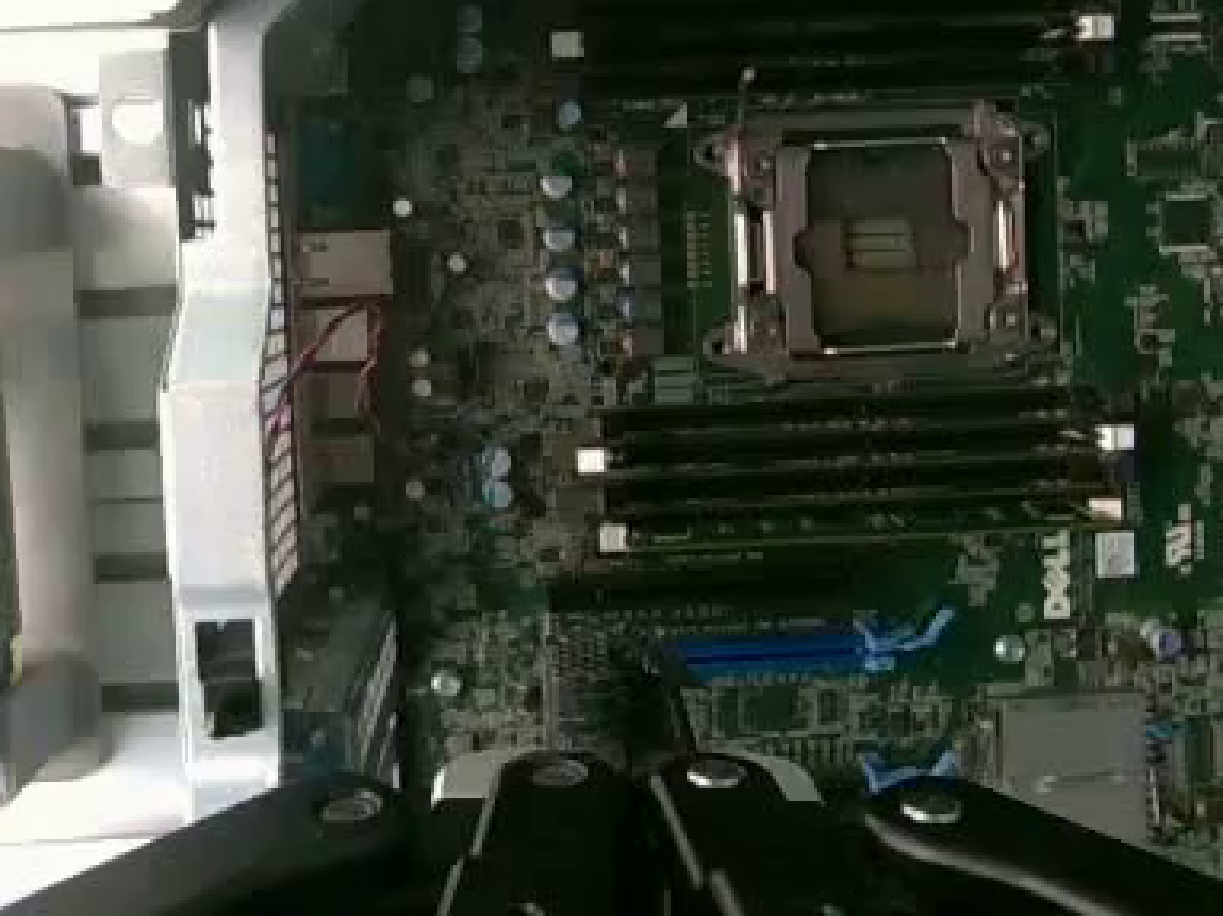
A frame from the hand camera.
need width of the CPU socket
Roughly 8.3 centimetres.
Measure the straight-line distance from the CPU socket near (882, 221) to the motherboard near (825, 327).
Roughly 3.4 centimetres.
